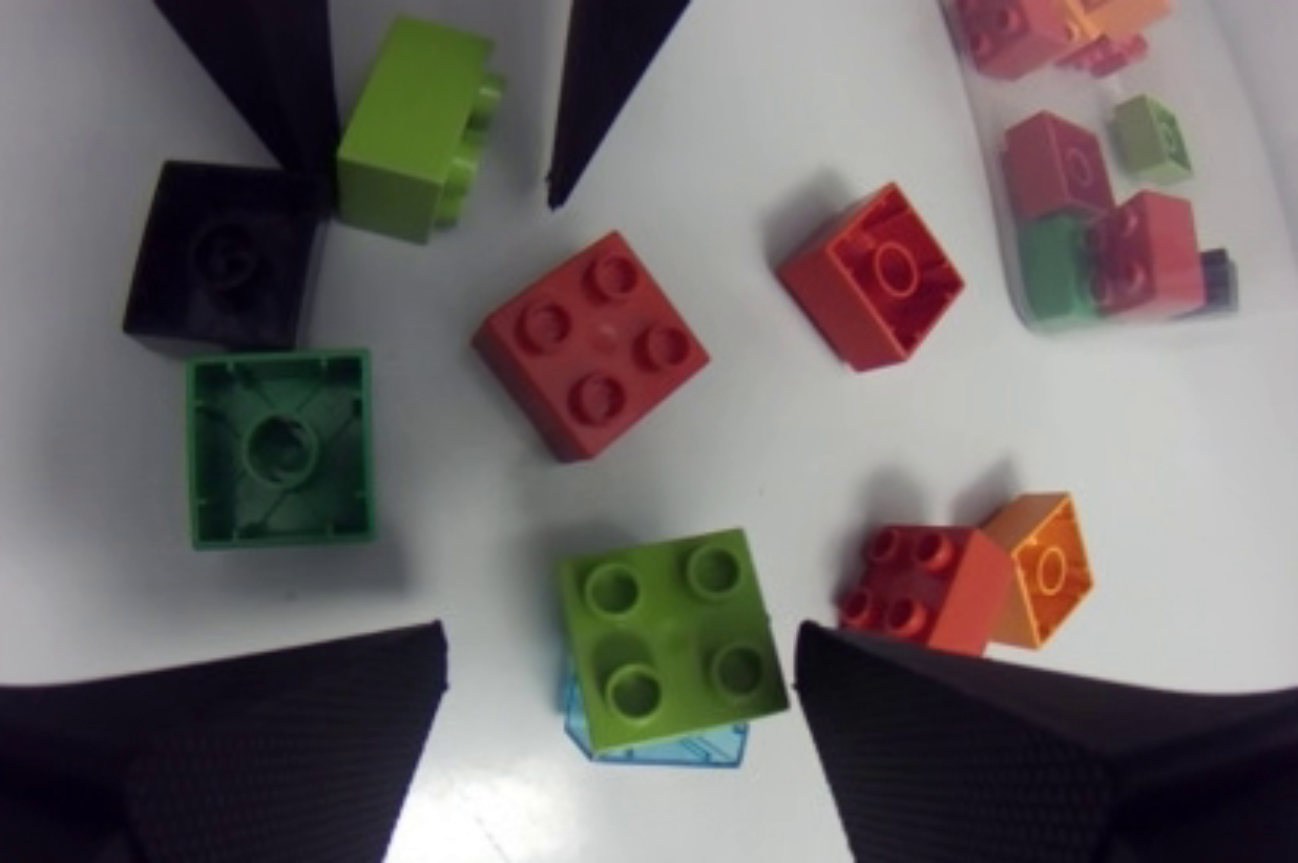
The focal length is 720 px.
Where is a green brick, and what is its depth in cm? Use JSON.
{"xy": [675, 634], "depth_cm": 10.9}
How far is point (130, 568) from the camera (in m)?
0.114
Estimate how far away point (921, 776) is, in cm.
7.1
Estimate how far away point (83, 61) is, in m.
0.109
